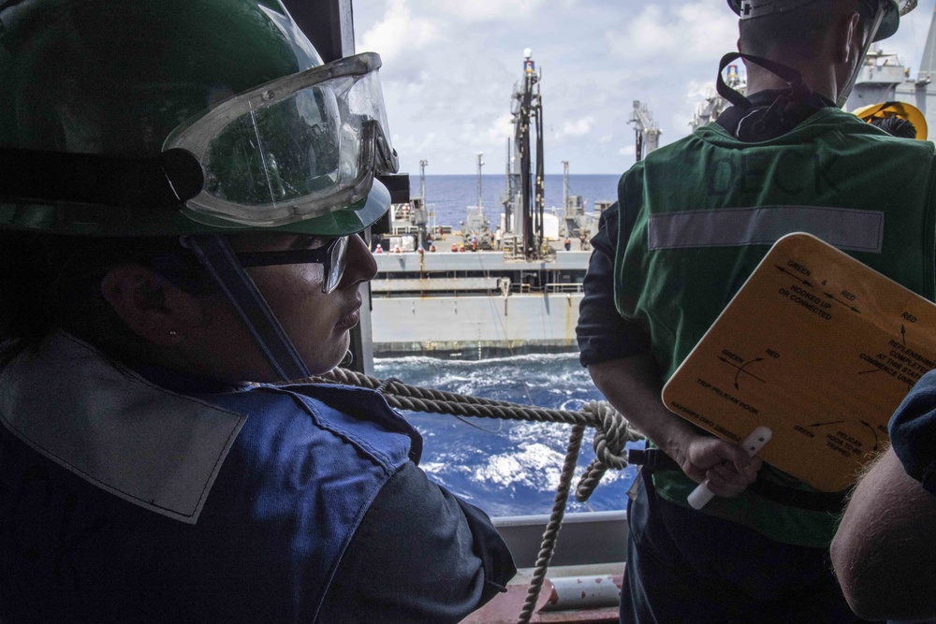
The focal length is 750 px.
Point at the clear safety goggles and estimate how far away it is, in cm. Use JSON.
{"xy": [292, 146], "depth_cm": 63.3}
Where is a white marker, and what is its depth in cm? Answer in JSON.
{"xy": [747, 446], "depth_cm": 82.4}
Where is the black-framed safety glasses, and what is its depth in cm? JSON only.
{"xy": [305, 256], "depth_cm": 63.3}
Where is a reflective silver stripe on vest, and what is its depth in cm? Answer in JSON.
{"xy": [767, 226], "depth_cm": 81.0}
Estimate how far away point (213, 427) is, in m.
0.547
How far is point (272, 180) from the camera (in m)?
0.622
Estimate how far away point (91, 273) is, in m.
0.595
